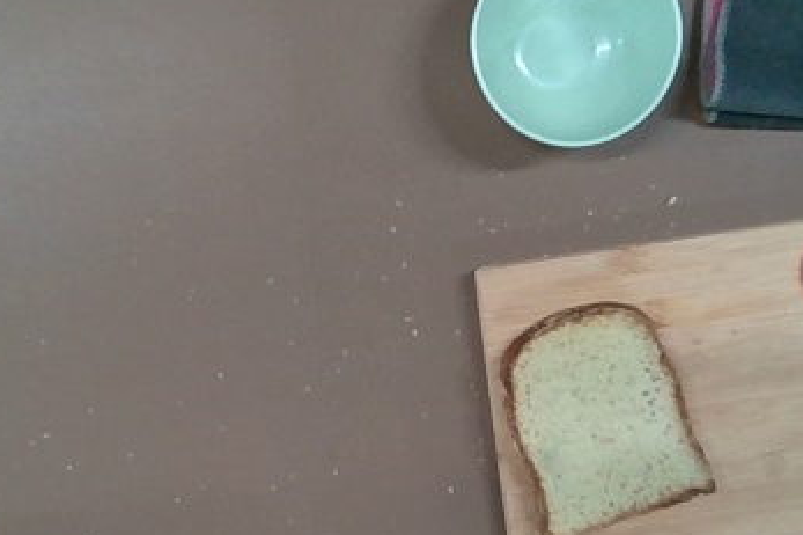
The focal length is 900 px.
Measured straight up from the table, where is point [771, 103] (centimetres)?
2.2 centimetres
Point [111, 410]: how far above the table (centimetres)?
0.0 centimetres
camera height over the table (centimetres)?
58.0 centimetres
